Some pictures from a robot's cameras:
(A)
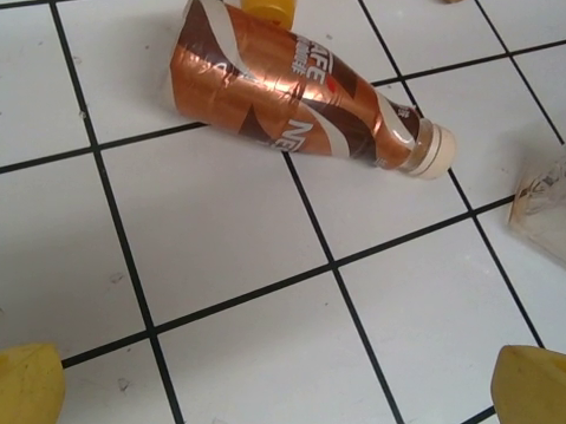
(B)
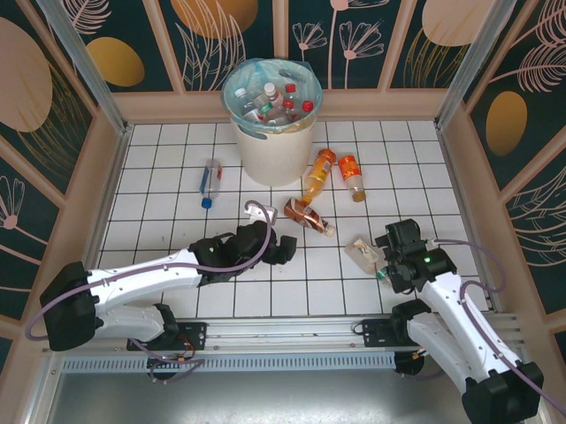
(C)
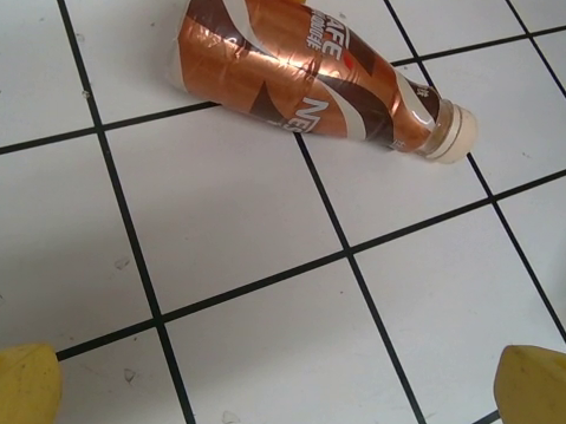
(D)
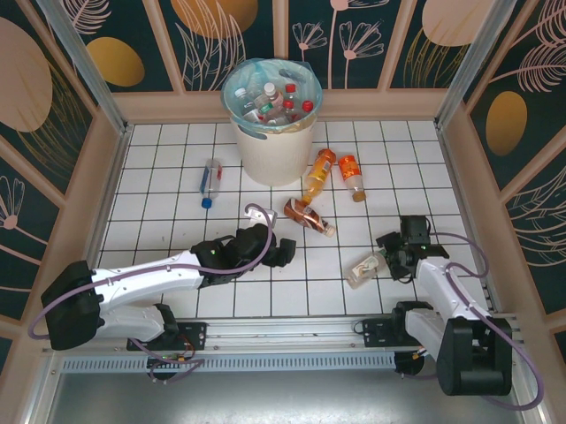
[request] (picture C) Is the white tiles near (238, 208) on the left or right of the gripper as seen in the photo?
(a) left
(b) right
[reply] a
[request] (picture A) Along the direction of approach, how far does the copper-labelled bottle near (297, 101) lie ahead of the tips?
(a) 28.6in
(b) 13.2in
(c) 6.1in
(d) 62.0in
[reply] c
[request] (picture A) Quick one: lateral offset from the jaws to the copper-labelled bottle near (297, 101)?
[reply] right 0.4in
